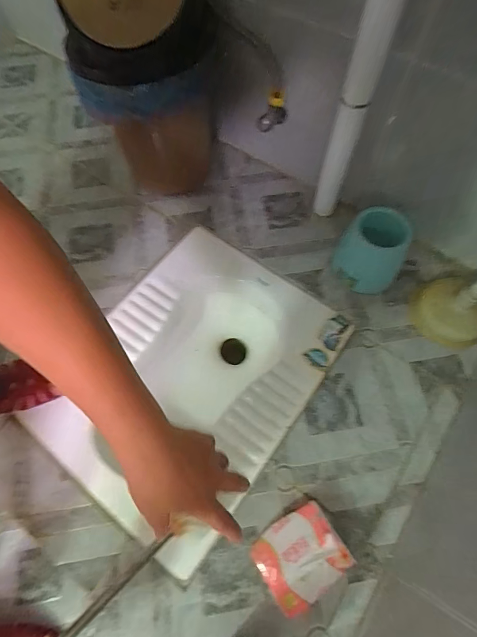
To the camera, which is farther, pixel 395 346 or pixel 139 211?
pixel 139 211

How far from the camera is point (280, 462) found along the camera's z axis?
1.873 feet

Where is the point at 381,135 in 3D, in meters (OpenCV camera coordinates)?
(0.246, -0.315, 0.595)

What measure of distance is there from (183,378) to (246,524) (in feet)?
1.133

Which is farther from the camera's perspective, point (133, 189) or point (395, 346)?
point (133, 189)

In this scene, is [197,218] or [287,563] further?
[197,218]

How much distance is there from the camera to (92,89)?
1.824ft

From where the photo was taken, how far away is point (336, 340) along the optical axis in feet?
2.139

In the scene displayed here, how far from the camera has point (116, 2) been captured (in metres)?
0.529

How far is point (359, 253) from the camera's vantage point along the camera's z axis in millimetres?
641

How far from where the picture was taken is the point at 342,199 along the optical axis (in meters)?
0.750

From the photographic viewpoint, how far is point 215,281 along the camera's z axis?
2.357 feet

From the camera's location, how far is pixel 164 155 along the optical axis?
879mm

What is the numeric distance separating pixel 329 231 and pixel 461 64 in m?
0.319

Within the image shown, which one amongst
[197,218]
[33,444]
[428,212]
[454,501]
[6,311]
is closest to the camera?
[6,311]

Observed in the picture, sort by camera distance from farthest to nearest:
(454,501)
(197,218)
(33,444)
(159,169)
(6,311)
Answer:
(159,169) → (197,218) → (33,444) → (454,501) → (6,311)

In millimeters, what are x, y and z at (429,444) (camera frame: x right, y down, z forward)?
(315, 207, 570)

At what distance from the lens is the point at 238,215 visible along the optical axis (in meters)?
0.760

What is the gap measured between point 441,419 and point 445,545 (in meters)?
0.185

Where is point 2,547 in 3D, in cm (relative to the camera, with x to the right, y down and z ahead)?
(-49.9, 48.4, 73.3)

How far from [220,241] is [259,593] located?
620 millimetres

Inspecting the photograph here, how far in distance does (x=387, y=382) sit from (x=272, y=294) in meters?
0.270

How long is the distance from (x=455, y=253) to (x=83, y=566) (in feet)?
2.732
